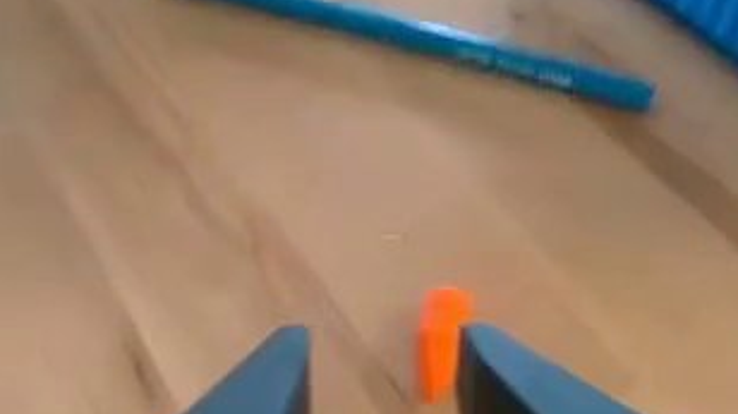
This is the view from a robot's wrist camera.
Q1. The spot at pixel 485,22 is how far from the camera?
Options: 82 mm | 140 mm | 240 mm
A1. 240 mm

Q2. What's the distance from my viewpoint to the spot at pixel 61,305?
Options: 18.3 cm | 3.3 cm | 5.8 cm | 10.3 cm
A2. 18.3 cm

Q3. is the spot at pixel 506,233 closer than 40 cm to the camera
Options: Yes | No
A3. Yes

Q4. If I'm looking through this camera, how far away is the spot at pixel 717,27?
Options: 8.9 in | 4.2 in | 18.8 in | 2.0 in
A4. 8.9 in

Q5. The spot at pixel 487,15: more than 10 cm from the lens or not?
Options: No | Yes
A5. Yes

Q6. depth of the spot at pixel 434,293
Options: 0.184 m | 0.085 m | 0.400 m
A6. 0.184 m

